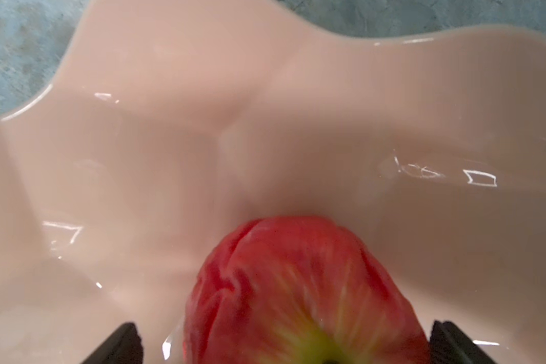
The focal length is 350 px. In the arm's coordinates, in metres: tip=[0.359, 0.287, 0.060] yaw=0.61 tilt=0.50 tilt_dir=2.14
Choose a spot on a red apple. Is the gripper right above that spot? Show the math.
Red apple: at (300, 321)
Spot straight below the gripper: (280, 341)
Gap right in the picture ≈ 0.004 m
Gap up in the picture ≈ 0.013 m
Picture right, in the arm's axes = (cos(yaw), sin(yaw)) = (cos(0.61), sin(0.61)) = (0.820, 0.573)
Picture up, in the arm's axes = (-sin(yaw), cos(yaw)) = (-0.573, 0.820)
Move = gap right × picture right + gap up × picture up = 0.004 × (0.820, 0.573) + 0.013 × (-0.573, 0.820) = (-0.004, 0.013) m
Target = tip + move = (0.359, 0.287) + (-0.004, 0.013) = (0.355, 0.300) m
Distance to move = √((-0.004)² + 0.013²) = 0.014 m
Lined up (within 0.02 m)? 0.014 < 0.02, so yes
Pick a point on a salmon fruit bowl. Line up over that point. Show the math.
Salmon fruit bowl: at (151, 108)
Spot straight below the gripper: (280, 341)
Gap right in the picture ≈ -0.037 m
Gap up in the picture ≈ 0.060 m
Picture right, in the arm's axes = (cos(yaw), sin(yaw)) = (cos(0.61), sin(0.61)) = (0.820, 0.573)
Picture up, in the arm's axes = (-sin(yaw), cos(yaw)) = (-0.573, 0.820)
Move = gap right × picture right + gap up × picture up = -0.037 × (0.820, 0.573) + 0.060 × (-0.573, 0.820) = (-0.065, 0.028) m
Target = tip + move = (0.359, 0.287) + (-0.065, 0.028) = (0.294, 0.315) m
Distance to move = √((-0.065)² + 0.028²) = 0.071 m
Lined up before moving (within 0.02 m)? 0.071 ≥ 0.02, so no
